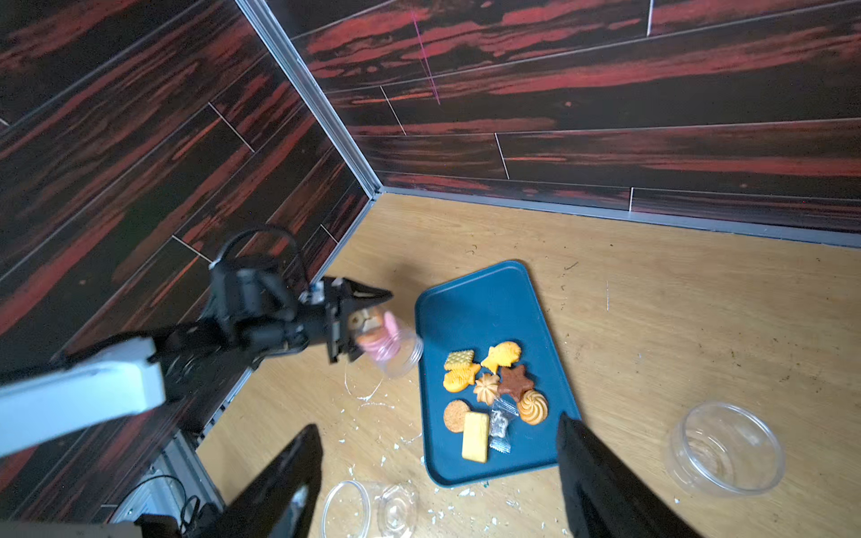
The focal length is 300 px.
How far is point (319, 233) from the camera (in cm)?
84.0
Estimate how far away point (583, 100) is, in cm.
44.0
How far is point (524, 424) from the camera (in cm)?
41.1
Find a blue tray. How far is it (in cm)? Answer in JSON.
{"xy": [480, 310], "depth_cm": 53.7}
